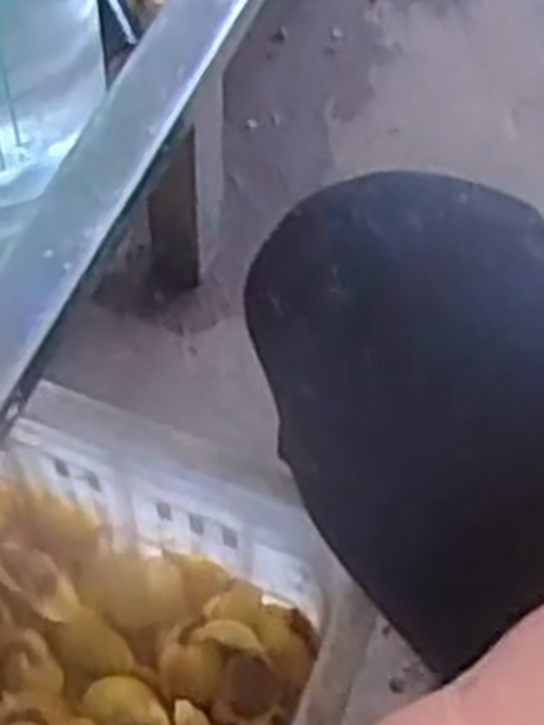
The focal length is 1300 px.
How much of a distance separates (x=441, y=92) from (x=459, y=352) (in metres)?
0.558

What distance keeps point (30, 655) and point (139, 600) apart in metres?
0.060

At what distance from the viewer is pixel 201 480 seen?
576 millimetres

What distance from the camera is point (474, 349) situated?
0.463 m

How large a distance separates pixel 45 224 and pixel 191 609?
0.309m

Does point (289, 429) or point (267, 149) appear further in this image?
point (267, 149)

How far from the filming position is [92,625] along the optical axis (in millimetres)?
660

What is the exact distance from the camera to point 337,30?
3.310 feet

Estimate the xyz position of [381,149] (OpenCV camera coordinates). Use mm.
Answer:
(81, -157, 949)

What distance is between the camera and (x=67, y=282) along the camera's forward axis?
0.403m

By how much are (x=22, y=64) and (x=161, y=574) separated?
30.8cm

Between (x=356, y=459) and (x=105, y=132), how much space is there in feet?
0.494

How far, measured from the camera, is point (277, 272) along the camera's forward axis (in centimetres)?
50.3

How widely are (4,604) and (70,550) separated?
0.172ft

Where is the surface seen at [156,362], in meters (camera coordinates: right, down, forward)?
(-0.078, -0.001, 0.876)

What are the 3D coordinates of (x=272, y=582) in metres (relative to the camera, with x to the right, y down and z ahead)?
(0.000, 0.105, 0.648)

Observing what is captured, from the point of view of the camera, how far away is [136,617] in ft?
2.201

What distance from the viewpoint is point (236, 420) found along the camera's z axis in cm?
87.1

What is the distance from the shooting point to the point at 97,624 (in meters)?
0.661
